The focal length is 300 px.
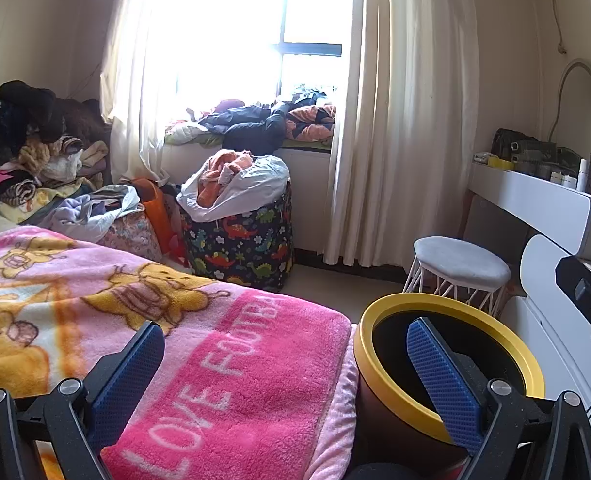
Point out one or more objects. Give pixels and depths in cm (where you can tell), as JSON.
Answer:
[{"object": "dinosaur-print basket", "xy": [238, 246], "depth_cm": 125.2}, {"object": "pink blanket", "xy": [136, 323]}]

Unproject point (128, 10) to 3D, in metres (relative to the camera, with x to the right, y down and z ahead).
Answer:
(-1.086, -1.539, 1.304)

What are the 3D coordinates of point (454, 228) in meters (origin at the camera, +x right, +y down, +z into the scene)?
(0.801, -0.058, 1.358)

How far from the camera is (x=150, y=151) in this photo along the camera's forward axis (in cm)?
158.6

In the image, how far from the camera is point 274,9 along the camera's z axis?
6.106 ft

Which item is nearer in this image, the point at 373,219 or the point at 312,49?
the point at 373,219

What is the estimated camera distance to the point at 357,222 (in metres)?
1.405

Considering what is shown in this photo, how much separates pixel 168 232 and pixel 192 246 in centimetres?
43.3

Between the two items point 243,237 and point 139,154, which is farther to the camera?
point 139,154

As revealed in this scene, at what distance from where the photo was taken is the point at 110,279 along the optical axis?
0.421m

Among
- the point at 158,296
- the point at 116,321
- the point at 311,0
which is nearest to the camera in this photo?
the point at 116,321

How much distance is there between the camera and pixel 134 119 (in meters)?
1.479

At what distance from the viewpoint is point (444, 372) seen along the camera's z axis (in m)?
0.080

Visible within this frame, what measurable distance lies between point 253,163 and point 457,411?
1.289 m

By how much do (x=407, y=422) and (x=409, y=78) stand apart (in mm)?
1403

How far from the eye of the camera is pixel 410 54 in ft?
3.755

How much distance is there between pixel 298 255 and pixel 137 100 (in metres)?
1.325

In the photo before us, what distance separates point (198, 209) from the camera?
3.816ft
